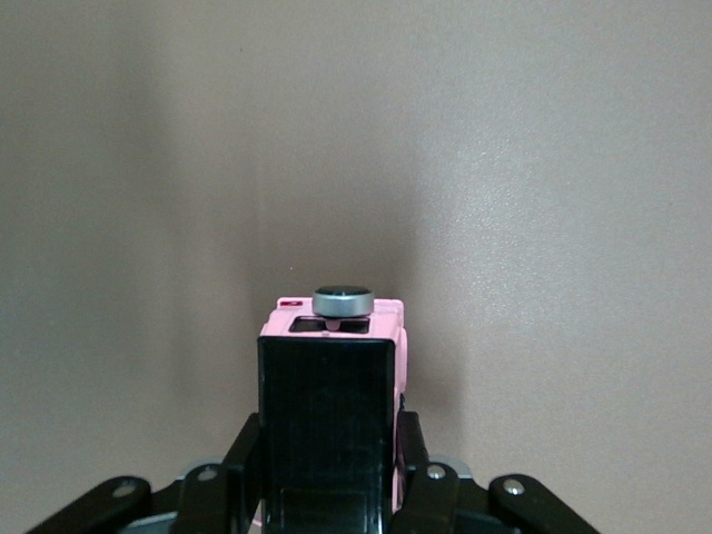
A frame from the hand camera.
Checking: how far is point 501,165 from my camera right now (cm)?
Approximately 17.3 cm.
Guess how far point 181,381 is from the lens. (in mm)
The depth is 193 mm.
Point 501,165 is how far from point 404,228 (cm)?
Estimated: 4.6 cm.
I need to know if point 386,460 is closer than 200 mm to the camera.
yes
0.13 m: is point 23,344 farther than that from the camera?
yes
